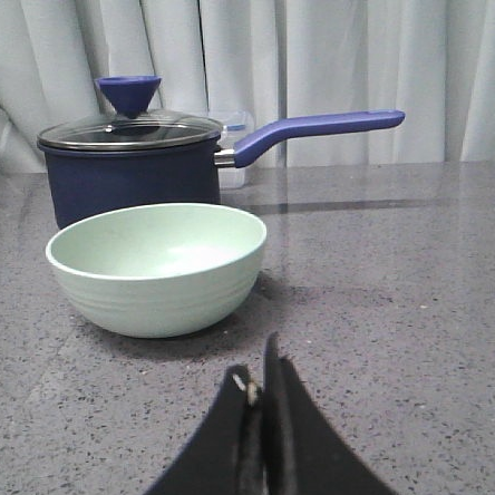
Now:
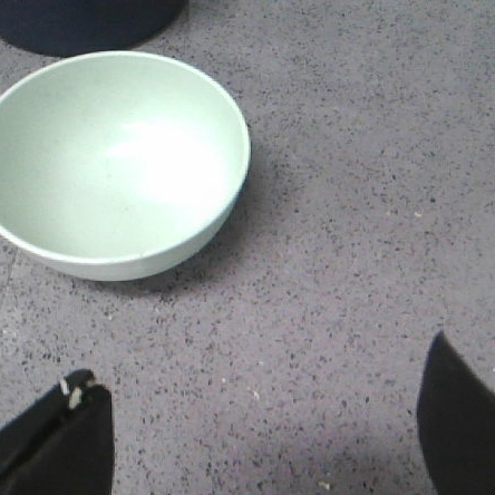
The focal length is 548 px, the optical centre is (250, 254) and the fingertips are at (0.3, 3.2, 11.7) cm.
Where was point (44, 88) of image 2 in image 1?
[107, 226]
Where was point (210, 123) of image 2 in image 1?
[236, 242]
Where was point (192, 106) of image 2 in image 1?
[223, 236]
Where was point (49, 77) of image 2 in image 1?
[111, 218]
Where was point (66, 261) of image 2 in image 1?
[122, 279]
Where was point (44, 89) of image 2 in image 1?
[107, 227]
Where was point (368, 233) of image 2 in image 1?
[380, 318]
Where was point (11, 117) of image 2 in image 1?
[81, 238]
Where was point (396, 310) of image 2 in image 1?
[416, 360]
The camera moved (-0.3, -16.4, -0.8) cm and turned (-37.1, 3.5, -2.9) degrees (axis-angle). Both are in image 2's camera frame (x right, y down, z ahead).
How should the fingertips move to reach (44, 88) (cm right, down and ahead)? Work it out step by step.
In image 1: (107, 226)
Lens distortion: small
Without the rotation = (107, 226) rotated by (37.1, -3.5, 2.9) degrees = (31, -225)
Parallax in y = -225 - 88 = -313 px
Pixels from centre = -225 - 254 = -479 px
Depth = (focal length * move down - pixels from centre * move ahead) / parallax = (548 * (-16.4) - (-479) * (-0.8)) / (-313) = (-8987.2 - 383.2) / (-313) = -9370.4 / (-313) = 29.9 cm
Right of the camera = (x - centre x) * depth / focal length = (44 - 250) * 29.9 / 548 = -11.2 cm
Down from the camera = (y - centre y) * depth / focal length = (88 - 254) * 29.9 / 548 = -9.1 cm
Offset = (right, down, depth) - fingertips = (-11.2, -9.1, 29.9) - (0.3, 3.2, 11.7) = (-11.5, -12.3, 18.2) cm
If I closed now, would that point be between the fingertips? no
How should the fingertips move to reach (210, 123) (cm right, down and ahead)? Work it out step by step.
In image 1: (236, 242)
Lens distortion: small
Without the rotation = (236, 242) rotated by (37.1, -3.5, 2.9) degrees = (204, -183)
Parallax in y = -183 - 123 = -306 px
Pixels from centre = -183 - 254 = -437 px
Depth = (focal length * move down - pixels from centre * move ahead) / parallax = (548 * (-16.4) - (-437) * (-0.8)) / (-306) = (-8987.2 - 349.6) / (-306) = -9336.8 / (-306) = 30.5 cm
Right of the camera = (x - centre x) * depth / focal length = (210 - 250) * 30.5 / 548 = -2.2 cm
Down from the camera = (y - centre y) * depth / focal length = (123 - 254) * 30.5 / 548 = -7.3 cm
Offset = (right, down, depth) - fingertips = (-2.2, -7.3, 30.5) - (0.3, 3.2, 11.7) = (-2.5, -10.5, 18.8) cm
If I closed now, would that point be between the fingertips? no
